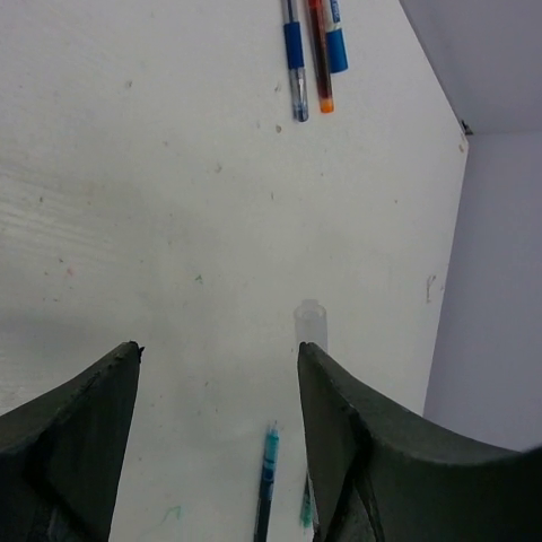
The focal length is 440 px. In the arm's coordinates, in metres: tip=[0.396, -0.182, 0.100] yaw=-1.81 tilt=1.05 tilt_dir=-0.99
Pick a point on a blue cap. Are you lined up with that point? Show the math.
Blue cap: pixel (335, 42)
Where the gripper would land, going straight down: (77, 306)
Offset right in the image ≈ 0.216 m
Offset up in the image ≈ 0.172 m
Image right, in the arm's axes = (cos(yaw), sin(yaw)) = (cos(-1.81), sin(-1.81)) = (-0.237, -0.972)
Image up, in the arm's axes = (-sin(yaw), cos(yaw)) = (0.972, -0.237)
Move = offset right × image right + offset up × image up = 0.216 × (-0.237, -0.972) + 0.172 × (0.972, -0.237) = (0.116, -0.251) m
New position = tip + move = (0.396, -0.182) + (0.116, -0.251) = (0.512, -0.433) m
Length of the move = √(0.116² + (-0.251)²) = 0.277 m
Lined up (within 0.02 m)? 0.277 ≥ 0.02, so no
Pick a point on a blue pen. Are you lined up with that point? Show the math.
Blue pen: pixel (272, 437)
Where the gripper would land, going straight down: (77, 306)
Offset right in the image ≈ 0.159 m
Offset up in the image ≈ -0.134 m
Image right, in the arm's axes = (cos(yaw), sin(yaw)) = (cos(-1.81), sin(-1.81)) = (-0.237, -0.972)
Image up, in the arm's axes = (-sin(yaw), cos(yaw)) = (0.972, -0.237)
Move = offset right × image right + offset up × image up = 0.159 × (-0.237, -0.972) + (-0.134) × (0.972, -0.237) = (-0.168, -0.123) m
New position = tip + move = (0.396, -0.182) + (-0.168, -0.123) = (0.228, -0.305) m
Length of the move = √((-0.168)² + (-0.123)²) = 0.208 m
Lined up (within 0.02 m)? 0.208 ≥ 0.02, so no
